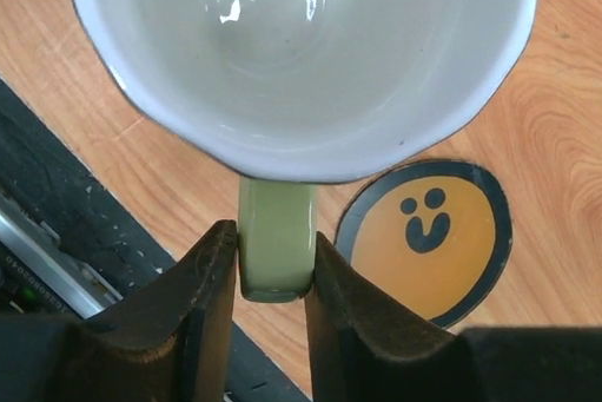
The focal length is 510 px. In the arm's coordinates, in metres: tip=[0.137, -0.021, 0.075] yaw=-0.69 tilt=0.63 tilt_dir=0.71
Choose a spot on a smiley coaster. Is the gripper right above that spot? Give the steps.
Smiley coaster: pixel (430, 231)
Spot straight below the gripper: (269, 240)
Offset right in the picture ≈ 0.081 m
Offset up in the picture ≈ -0.024 m
Picture right, in the arm's axes = (cos(yaw), sin(yaw)) = (cos(-0.69), sin(-0.69)) = (0.771, -0.637)
Picture up, in the arm's axes = (-sin(yaw), cos(yaw)) = (0.637, 0.771)
Move = offset right × picture right + offset up × picture up = 0.081 × (0.771, -0.637) + (-0.024) × (0.637, 0.771) = (0.047, -0.070) m
New position = tip + move = (0.137, -0.021) + (0.047, -0.070) = (0.184, -0.091) m
Distance to move = √(0.047² + (-0.070)²) = 0.084 m
Lined up (within 0.02 m)? 0.084 ≥ 0.02, so no
